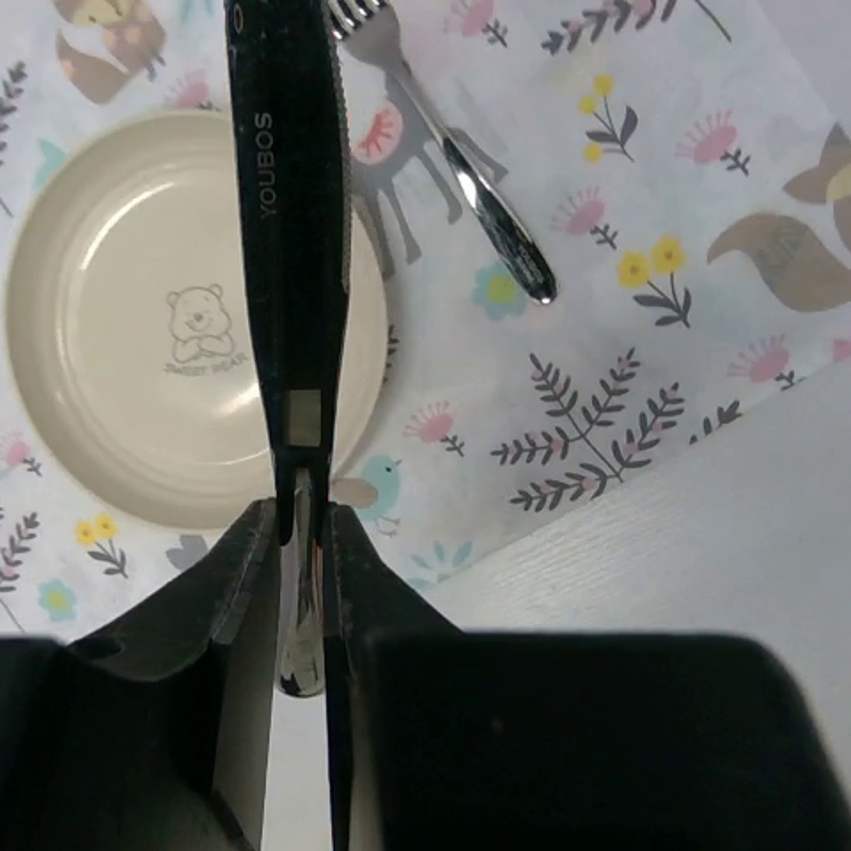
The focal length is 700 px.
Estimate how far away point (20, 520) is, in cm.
39.5
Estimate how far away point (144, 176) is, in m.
0.337
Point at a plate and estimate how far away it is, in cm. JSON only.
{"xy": [124, 337], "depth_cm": 35.6}
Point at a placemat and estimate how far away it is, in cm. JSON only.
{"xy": [621, 355], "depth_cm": 30.1}
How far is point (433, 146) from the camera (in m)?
0.307
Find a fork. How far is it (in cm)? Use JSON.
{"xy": [470, 169], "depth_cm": 30.4}
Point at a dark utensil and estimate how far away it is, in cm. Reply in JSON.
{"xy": [288, 213], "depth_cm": 9.8}
